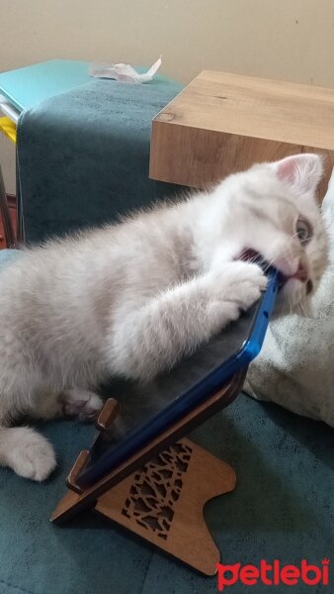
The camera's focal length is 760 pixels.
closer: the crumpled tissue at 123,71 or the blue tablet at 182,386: The blue tablet.
